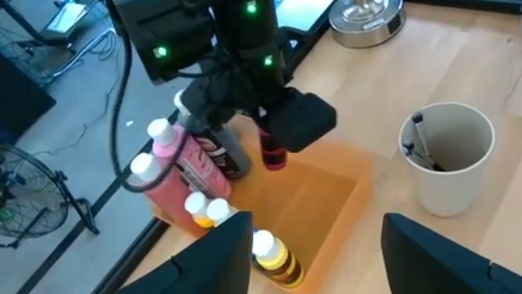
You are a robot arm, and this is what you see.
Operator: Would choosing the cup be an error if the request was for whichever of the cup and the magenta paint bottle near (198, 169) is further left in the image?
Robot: yes
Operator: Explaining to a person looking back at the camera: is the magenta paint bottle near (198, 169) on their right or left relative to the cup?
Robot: right
